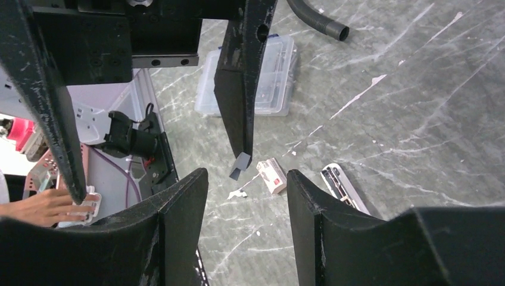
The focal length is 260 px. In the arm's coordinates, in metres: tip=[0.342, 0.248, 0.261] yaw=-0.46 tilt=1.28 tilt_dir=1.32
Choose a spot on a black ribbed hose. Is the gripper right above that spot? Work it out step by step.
Black ribbed hose: at (332, 28)
Going straight down, the gripper lands at: (360, 208)
Error right in the picture ~ 0.000 m
Error up in the picture ~ 0.275 m
Picture right, in the arm's axes = (cos(yaw), sin(yaw)) = (cos(-0.46), sin(-0.46)) = (0.896, -0.444)
Picture up, in the arm's axes = (-sin(yaw), cos(yaw)) = (0.444, 0.896)
Move = error right * picture right + error up * picture up = 0.000 * (0.896, -0.444) + 0.275 * (0.444, 0.896) = (0.122, 0.246) m
New position = tip + move = (0.342, 0.248) + (0.122, 0.246) = (0.464, 0.494) m
Length of the move = sqrt(0.122**2 + 0.246**2) = 0.275 m
Lined up (within 0.02 m)? 0.275 >= 0.02, so no
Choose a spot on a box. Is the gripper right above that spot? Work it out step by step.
Box: at (270, 171)
Going straight down, the gripper lands at: (360, 208)
Error right in the picture ~ -0.125 m
Error up in the picture ~ 0.062 m
Picture right, in the arm's axes = (cos(yaw), sin(yaw)) = (cos(-0.46), sin(-0.46)) = (0.896, -0.444)
Picture up, in the arm's axes = (-sin(yaw), cos(yaw)) = (0.444, 0.896)
Move = error right * picture right + error up * picture up = -0.125 * (0.896, -0.444) + 0.062 * (0.444, 0.896) = (-0.084, 0.111) m
New position = tip + move = (0.342, 0.248) + (-0.084, 0.111) = (0.258, 0.359) m
Length of the move = sqrt((-0.084)**2 + 0.111**2) = 0.139 m
Lined up (within 0.02 m)? 0.139 >= 0.02, so no
